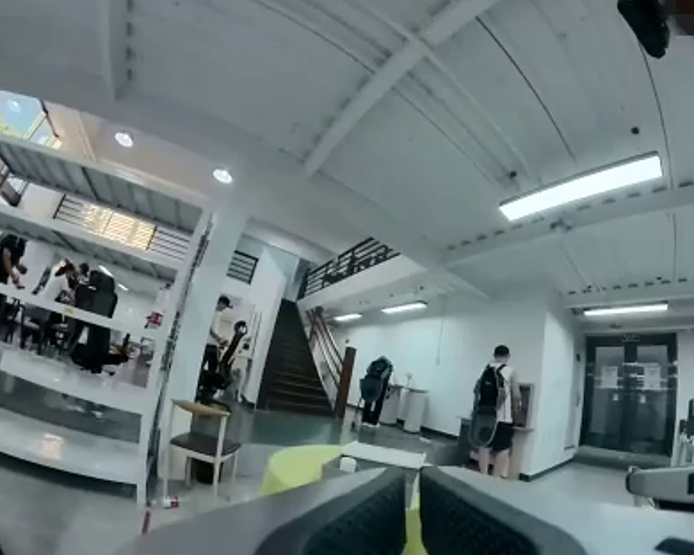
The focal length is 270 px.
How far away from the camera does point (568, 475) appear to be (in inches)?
90.59

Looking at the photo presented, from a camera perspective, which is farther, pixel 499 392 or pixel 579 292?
pixel 579 292

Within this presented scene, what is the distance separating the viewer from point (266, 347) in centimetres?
397.4

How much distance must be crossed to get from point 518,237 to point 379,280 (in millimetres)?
2435

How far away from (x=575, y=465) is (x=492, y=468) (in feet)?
7.614

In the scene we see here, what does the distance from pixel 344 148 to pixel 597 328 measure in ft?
17.615

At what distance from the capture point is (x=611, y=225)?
172.5 cm

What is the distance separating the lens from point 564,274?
2975 millimetres

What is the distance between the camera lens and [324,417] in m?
3.971

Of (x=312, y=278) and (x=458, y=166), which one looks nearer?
(x=458, y=166)

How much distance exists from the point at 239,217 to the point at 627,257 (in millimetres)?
4131

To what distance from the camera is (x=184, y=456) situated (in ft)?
5.403

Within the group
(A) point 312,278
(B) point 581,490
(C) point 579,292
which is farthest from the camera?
(A) point 312,278

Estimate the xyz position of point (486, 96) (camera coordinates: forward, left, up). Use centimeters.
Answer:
(153.7, -84.1, 125.1)

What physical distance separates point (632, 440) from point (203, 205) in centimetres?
664.6

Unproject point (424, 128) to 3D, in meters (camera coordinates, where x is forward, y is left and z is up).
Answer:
(1.958, -0.539, 1.160)

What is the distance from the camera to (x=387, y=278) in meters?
4.373

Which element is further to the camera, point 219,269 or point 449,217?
point 449,217

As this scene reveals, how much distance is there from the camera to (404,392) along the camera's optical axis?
4.380 meters

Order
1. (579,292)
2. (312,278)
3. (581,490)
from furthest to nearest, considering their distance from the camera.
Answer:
(312,278) > (579,292) > (581,490)

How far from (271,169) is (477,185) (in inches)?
73.89

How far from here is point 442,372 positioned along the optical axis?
4.049 metres

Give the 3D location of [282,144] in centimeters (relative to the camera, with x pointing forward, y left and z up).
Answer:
(253.3, 62.5, 123.8)
